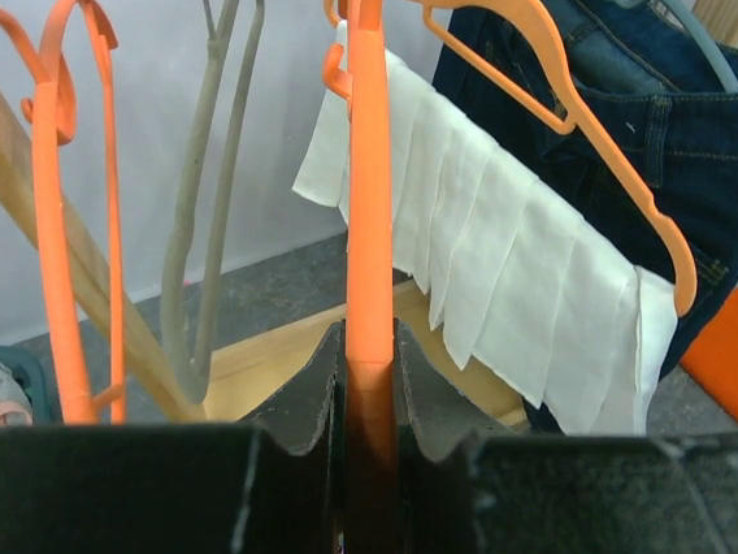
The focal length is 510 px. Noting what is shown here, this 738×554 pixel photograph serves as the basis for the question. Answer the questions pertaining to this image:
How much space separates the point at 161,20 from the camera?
506 mm

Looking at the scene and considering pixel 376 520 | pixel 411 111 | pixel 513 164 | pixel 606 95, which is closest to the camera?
pixel 376 520

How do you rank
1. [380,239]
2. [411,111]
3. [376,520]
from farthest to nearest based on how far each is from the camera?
1. [411,111]
2. [380,239]
3. [376,520]

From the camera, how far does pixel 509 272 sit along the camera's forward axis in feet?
1.386

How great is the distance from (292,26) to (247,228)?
0.299 m

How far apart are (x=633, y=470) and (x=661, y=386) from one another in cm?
76.5

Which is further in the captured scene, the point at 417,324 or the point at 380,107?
the point at 417,324

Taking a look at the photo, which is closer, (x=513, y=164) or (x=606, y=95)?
(x=606, y=95)

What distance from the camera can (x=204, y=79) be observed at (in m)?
0.566

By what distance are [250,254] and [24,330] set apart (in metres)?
0.328

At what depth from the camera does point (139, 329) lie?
1.294 ft

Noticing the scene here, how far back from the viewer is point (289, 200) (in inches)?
29.78

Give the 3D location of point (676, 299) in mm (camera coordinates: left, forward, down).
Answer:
(-198, 322, 15)

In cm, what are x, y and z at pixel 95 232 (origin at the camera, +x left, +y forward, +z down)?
(35.2, 65.7, -5.8)

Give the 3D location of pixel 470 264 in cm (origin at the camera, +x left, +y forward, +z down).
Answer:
(-9.1, 45.5, -1.1)

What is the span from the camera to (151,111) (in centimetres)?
57.0

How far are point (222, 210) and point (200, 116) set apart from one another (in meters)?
0.147

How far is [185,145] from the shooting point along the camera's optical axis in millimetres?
618

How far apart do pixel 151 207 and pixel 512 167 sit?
47.9cm

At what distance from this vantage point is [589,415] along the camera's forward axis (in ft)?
1.222

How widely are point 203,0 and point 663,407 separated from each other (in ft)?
2.406

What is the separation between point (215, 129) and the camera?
2.030 ft

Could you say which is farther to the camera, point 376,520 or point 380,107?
point 380,107
